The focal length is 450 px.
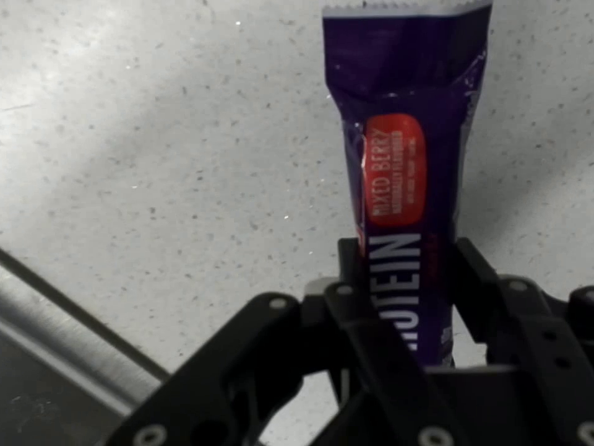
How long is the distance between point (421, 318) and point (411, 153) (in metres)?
0.058

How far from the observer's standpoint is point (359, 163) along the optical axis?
0.135m

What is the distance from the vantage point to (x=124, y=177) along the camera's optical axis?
233 mm

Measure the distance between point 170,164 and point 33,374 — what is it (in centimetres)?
16.2

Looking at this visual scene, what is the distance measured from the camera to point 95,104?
218mm

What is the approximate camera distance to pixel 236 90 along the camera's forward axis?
8.52 inches

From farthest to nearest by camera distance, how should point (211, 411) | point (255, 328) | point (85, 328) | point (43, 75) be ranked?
point (85, 328)
point (43, 75)
point (255, 328)
point (211, 411)

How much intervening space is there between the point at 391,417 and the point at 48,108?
0.215 meters

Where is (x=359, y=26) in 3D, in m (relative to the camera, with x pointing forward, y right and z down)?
(0.118, 0.016, -0.052)

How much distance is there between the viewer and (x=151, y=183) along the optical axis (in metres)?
0.234

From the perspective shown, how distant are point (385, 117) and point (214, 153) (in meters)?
0.121

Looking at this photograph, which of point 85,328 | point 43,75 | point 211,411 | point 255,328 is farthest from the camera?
point 85,328

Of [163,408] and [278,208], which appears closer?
[163,408]

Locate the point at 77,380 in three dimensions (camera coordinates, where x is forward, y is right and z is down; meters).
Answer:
(0.283, -0.132, 0.095)

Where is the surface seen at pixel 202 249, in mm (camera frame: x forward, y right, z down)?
(249, -51, 14)

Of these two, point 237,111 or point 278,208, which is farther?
point 278,208

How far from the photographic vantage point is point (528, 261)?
0.838ft

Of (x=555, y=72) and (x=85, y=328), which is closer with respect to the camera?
(x=555, y=72)

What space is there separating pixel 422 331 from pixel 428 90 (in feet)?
0.266

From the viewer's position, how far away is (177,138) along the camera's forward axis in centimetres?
22.5

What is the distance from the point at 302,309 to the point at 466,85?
0.078 meters

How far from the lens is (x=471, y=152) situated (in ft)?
0.754

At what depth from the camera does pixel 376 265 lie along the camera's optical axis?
0.146 m
